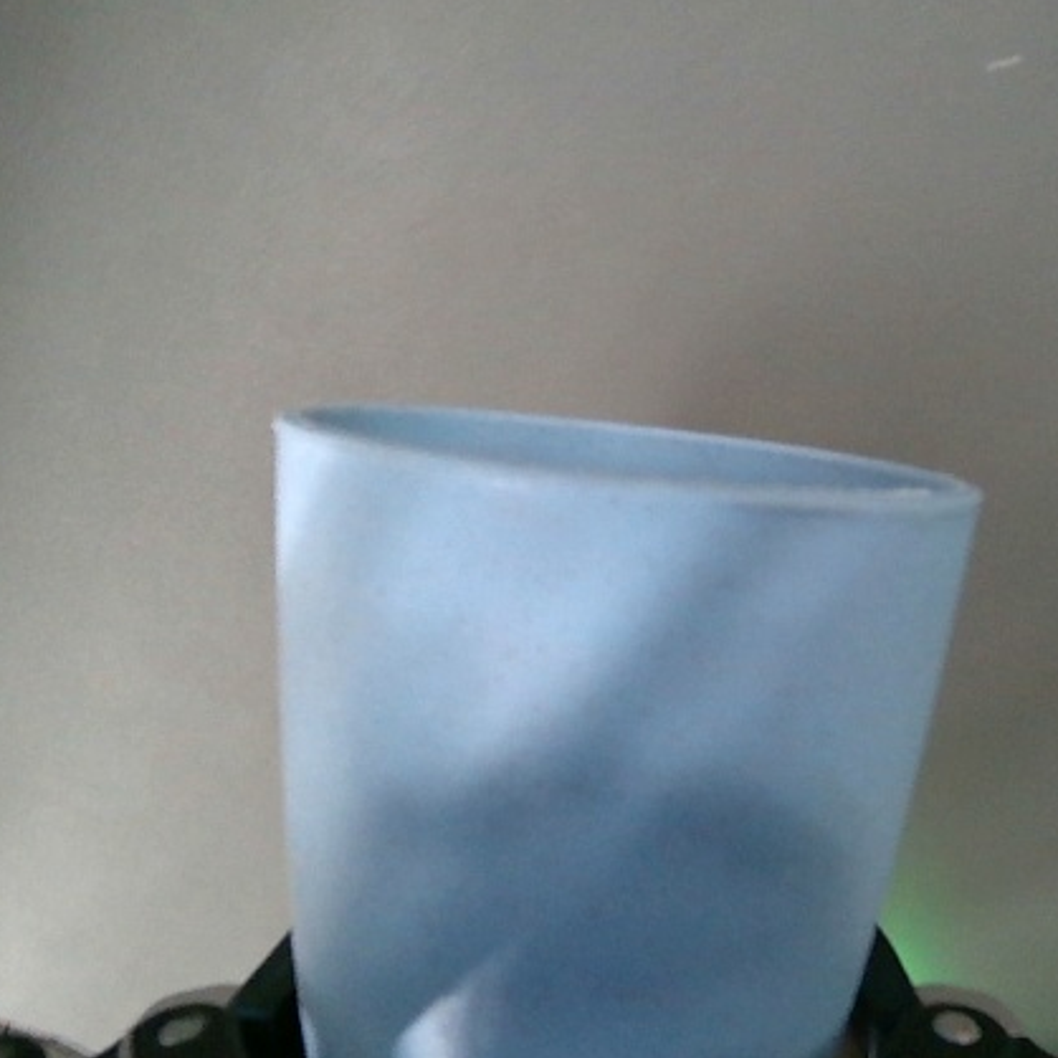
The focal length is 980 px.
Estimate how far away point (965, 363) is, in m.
0.411
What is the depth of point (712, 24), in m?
0.342
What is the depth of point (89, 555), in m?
0.559
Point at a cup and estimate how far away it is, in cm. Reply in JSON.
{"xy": [611, 672], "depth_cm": 9.1}
